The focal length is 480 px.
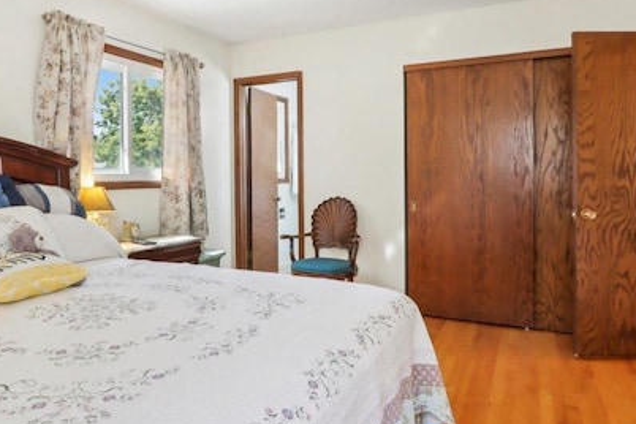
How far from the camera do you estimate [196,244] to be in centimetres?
361

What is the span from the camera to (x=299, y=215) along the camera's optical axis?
4600 millimetres

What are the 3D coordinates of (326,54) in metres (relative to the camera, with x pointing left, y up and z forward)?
(-0.07, 1.46, 4.37)

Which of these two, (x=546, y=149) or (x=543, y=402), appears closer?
(x=543, y=402)

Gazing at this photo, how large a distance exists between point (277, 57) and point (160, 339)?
3757 millimetres

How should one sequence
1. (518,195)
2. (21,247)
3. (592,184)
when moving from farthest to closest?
1. (518,195)
2. (592,184)
3. (21,247)

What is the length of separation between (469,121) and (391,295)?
97.5 inches

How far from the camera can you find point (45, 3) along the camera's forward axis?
9.13 feet

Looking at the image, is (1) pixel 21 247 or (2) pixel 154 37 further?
(2) pixel 154 37

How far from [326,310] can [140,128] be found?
2726mm

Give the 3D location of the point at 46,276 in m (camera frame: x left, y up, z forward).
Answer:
(1.01, -0.24, 1.71)

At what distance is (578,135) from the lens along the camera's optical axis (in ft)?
10.7

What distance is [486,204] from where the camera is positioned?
397 cm

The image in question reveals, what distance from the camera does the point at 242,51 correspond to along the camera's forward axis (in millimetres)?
4672

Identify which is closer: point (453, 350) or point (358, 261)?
point (453, 350)

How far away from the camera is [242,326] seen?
4.64 ft

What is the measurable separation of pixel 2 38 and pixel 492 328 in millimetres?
3940

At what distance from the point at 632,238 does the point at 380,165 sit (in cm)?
183

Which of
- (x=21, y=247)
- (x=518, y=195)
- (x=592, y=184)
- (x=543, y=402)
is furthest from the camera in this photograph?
(x=518, y=195)

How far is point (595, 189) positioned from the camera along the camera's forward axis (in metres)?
3.27

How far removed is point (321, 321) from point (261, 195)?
3627mm

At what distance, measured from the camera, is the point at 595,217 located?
328 cm

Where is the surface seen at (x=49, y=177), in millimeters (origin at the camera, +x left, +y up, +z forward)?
(1643, 207, 2775)
